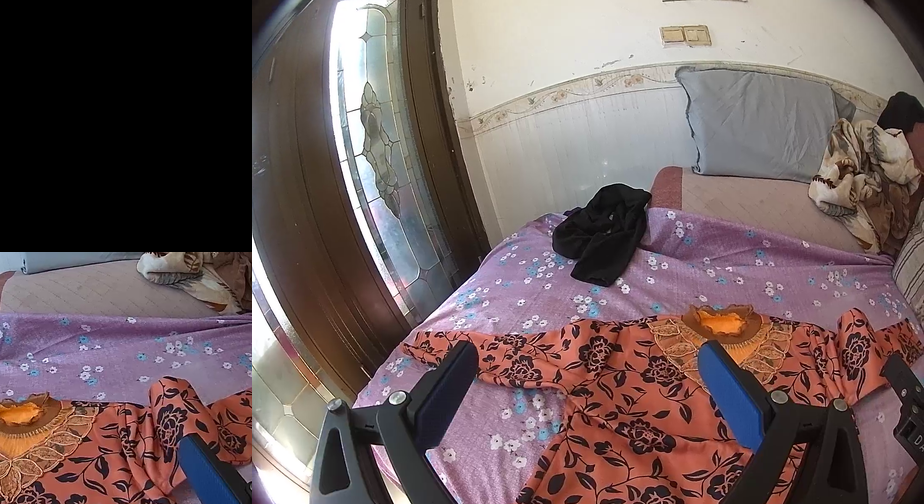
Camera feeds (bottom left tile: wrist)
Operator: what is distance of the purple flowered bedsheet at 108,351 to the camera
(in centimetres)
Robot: 60.2
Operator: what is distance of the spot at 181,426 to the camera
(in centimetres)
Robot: 32.2
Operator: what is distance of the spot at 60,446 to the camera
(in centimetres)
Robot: 38.7
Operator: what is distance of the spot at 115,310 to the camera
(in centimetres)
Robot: 62.6
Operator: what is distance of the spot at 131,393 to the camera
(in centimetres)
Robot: 49.8
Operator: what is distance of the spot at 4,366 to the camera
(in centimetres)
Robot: 57.2
